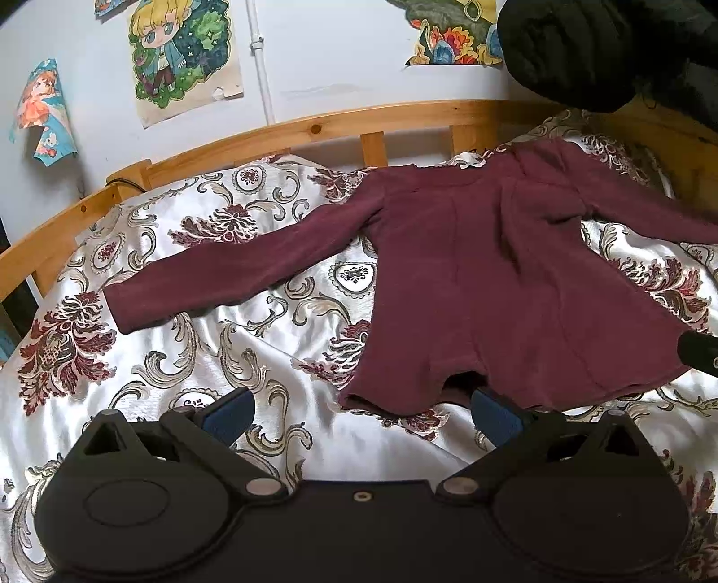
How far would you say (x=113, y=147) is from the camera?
573mm

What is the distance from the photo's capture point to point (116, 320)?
296 millimetres

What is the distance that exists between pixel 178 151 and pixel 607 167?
34.14 inches

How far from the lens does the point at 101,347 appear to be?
27.7 cm

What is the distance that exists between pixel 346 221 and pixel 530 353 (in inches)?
12.59

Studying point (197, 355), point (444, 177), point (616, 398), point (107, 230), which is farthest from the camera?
point (444, 177)

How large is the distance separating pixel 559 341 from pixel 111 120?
0.957 meters

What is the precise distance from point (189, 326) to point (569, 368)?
385 millimetres

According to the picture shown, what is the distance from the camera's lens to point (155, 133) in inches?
22.87

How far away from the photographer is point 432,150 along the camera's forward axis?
64.5 centimetres

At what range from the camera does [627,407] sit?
0.208 meters

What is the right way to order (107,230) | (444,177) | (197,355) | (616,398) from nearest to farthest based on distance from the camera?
(616,398) < (197,355) < (107,230) < (444,177)

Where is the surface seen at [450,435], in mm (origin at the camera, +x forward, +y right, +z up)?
(228, 63, -91)

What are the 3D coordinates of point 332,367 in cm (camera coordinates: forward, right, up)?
(32.1, -3.0, -5.5)

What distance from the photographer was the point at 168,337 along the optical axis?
1.076ft

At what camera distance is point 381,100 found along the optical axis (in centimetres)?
61.6

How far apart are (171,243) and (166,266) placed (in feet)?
0.172

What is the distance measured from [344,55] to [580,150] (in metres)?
0.499

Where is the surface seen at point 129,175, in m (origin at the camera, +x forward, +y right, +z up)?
(0.551, -0.504, 0.291)

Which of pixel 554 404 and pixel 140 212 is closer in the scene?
pixel 554 404

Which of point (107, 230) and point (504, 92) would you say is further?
point (504, 92)

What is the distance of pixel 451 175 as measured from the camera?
1.851 ft

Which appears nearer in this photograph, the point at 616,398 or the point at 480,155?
the point at 616,398
